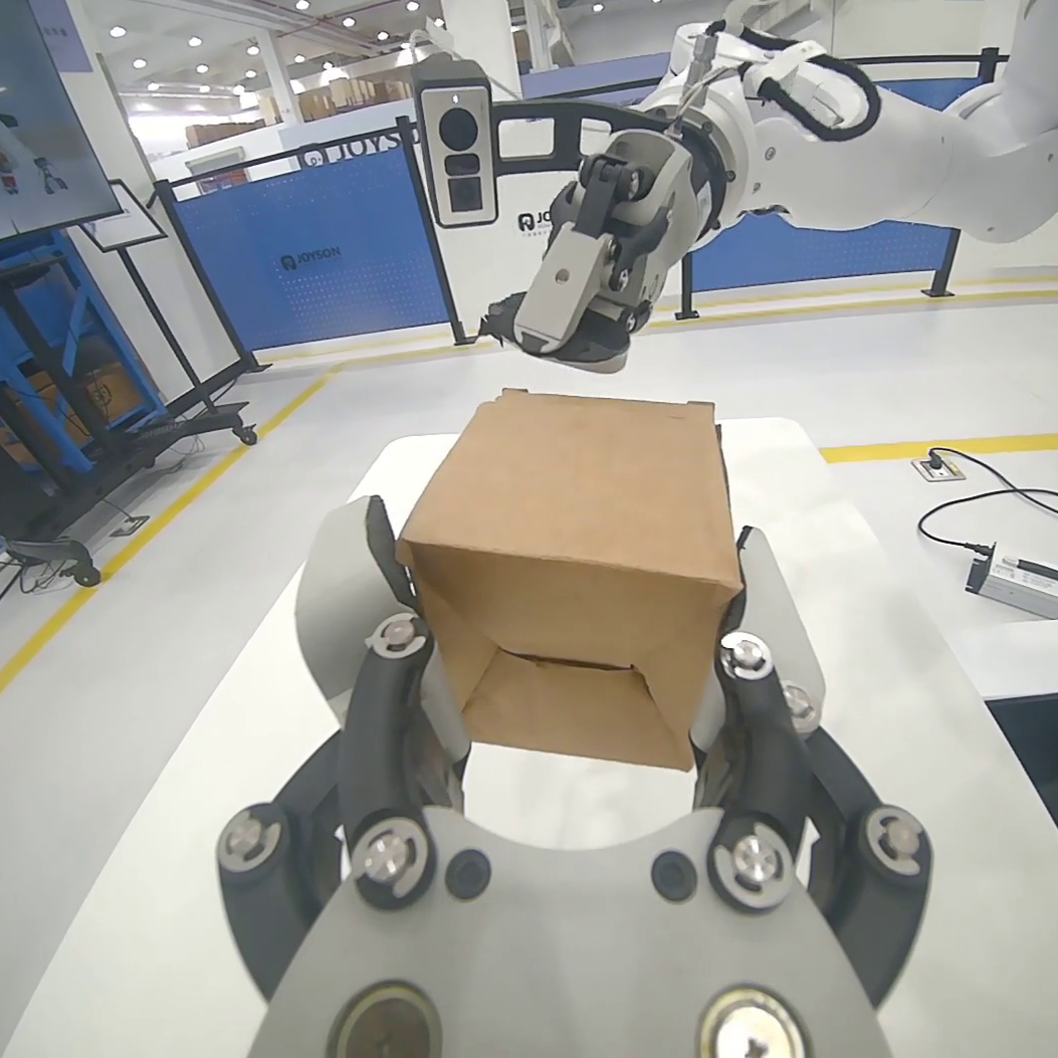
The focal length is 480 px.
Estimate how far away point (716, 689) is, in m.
0.09
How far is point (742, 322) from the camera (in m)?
2.76
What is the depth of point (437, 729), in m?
0.09
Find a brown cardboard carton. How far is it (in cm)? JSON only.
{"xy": [577, 480], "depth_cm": 12.6}
